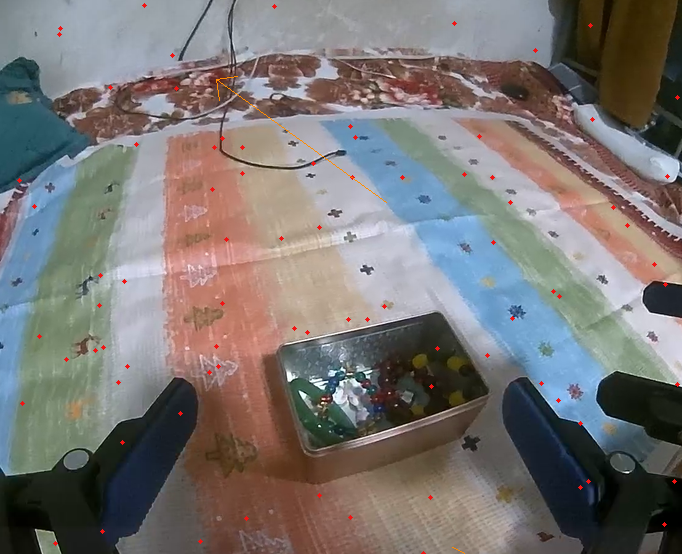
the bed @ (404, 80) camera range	95.9 centimeters
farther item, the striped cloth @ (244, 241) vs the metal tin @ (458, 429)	the striped cloth
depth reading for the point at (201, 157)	61.5 centimeters
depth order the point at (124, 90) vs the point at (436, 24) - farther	the point at (436, 24)
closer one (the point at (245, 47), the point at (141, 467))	the point at (141, 467)
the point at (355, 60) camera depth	97.9 centimeters
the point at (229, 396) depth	30.6 centimeters
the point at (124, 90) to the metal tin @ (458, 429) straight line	106.1 centimeters
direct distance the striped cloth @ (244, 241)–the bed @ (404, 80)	77.0 centimeters
